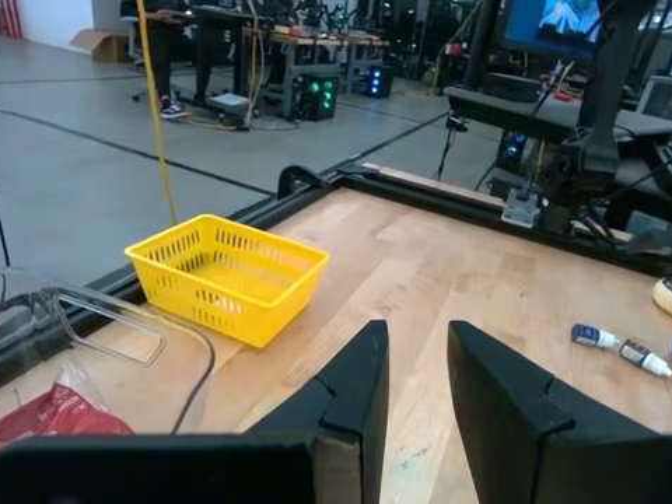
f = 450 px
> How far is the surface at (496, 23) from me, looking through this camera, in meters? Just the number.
1.043
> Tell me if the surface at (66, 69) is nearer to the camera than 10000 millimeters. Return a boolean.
True
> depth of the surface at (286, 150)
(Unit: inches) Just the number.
147.6
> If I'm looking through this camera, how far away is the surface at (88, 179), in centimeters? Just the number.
276.0
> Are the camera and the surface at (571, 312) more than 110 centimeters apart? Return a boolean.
False
